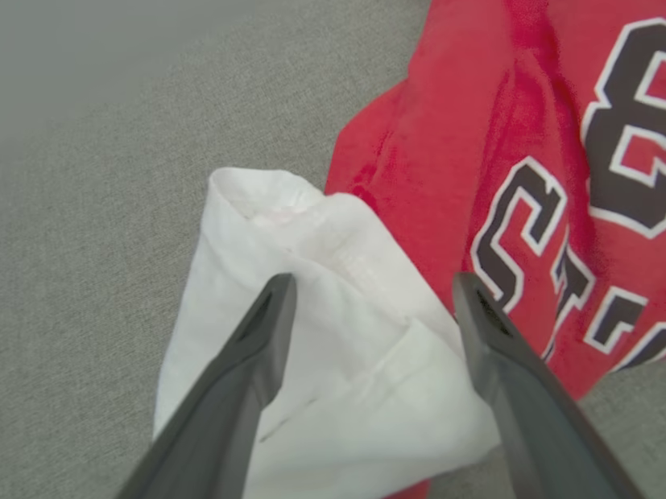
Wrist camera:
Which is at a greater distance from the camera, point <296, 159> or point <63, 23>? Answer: That's point <63, 23>.
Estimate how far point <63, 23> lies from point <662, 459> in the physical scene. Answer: I'd say 26.3 inches.
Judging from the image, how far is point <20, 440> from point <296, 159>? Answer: It's about 7.0 inches.
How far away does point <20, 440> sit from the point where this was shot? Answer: I'd say 7.5 inches.
